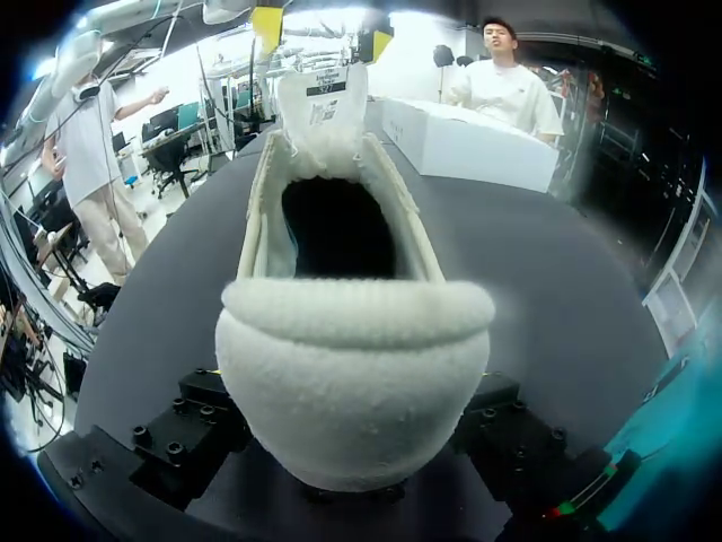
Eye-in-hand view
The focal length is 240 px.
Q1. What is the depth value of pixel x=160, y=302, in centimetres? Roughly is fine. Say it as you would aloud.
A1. seventeen centimetres

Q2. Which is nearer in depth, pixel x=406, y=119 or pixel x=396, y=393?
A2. pixel x=396, y=393

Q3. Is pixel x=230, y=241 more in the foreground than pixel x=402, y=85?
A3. yes

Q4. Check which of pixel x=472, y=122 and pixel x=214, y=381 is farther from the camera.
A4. pixel x=472, y=122

